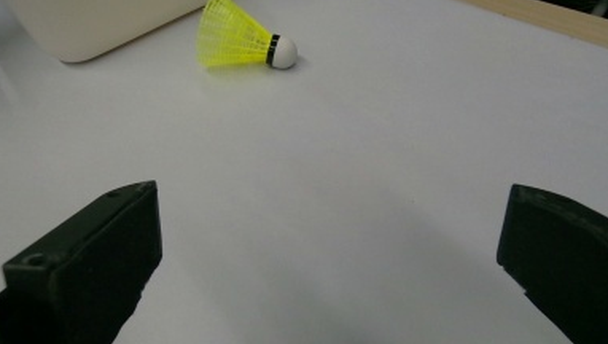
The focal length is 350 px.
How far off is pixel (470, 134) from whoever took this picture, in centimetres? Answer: 24.5 centimetres
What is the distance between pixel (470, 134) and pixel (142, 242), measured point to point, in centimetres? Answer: 23.1 centimetres
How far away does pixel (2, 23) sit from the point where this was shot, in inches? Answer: 15.7 inches
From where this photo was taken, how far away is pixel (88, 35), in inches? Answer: 12.4 inches
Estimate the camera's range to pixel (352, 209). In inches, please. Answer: 8.4 inches
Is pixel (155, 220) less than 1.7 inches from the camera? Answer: no
